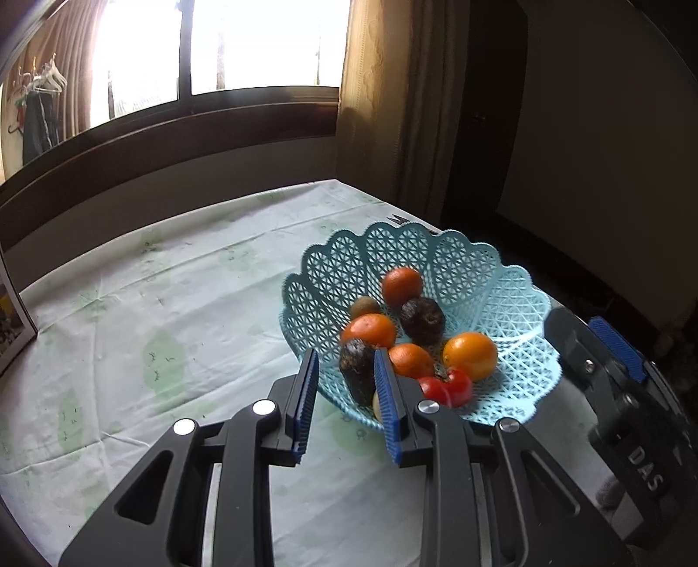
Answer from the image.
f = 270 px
Please report the distance between the lens and the dark avocado at pixel 357,375.
13.6cm
how far between the dark avocado at pixel 357,375 and the light blue lattice basket at pixel 515,305
16.7cm
quick check: the light blue lattice basket at pixel 515,305 or pixel 550,432 closer to cam?
Pixel 550,432
Depth reading at the pale green patterned cloth at pixel 153,331?
20.7cm
How far into the scene is the kiwi at pixel 365,306, counting from the camera?
21.5cm
Tell me the depth offset from pixel 424,336 to pixel 323,213.
20.3cm
Find the distance between pixel 534,199 and the camera.
179.7cm
Would pixel 478,127 be more than 76cm from the camera in this shot?
Yes
